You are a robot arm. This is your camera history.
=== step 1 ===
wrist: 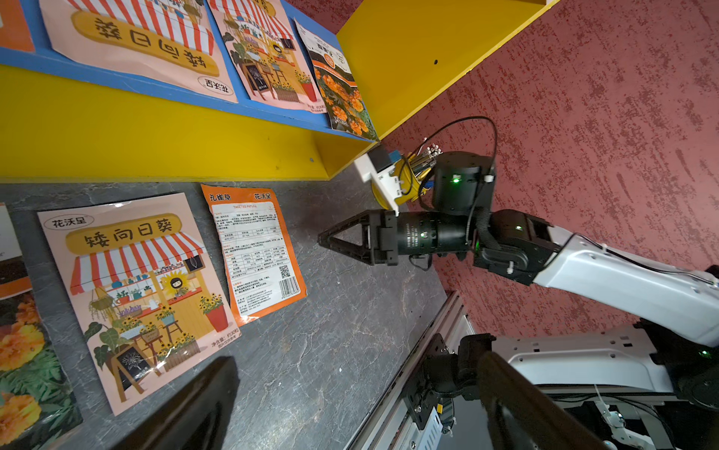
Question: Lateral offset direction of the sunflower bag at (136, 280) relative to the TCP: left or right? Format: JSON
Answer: {"answer": "left"}

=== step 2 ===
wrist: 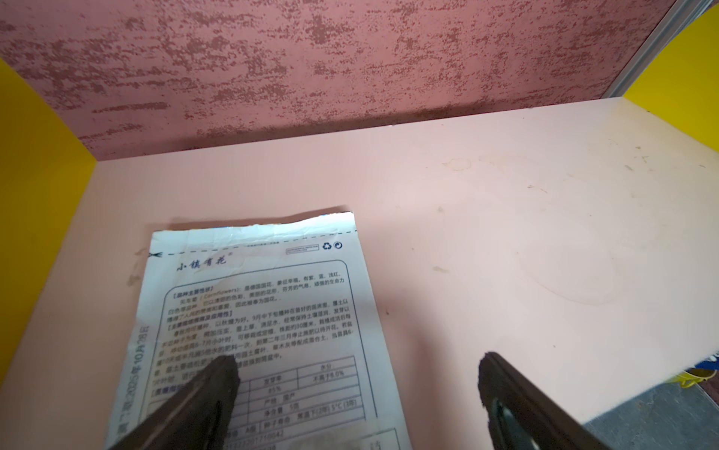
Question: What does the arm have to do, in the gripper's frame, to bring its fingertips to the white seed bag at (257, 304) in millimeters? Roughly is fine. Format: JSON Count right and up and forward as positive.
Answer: {"right_mm": -45, "up_mm": 6, "forward_mm": 24}

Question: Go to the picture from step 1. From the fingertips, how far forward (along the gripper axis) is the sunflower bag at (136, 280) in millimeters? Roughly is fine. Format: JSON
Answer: {"answer_mm": 135}

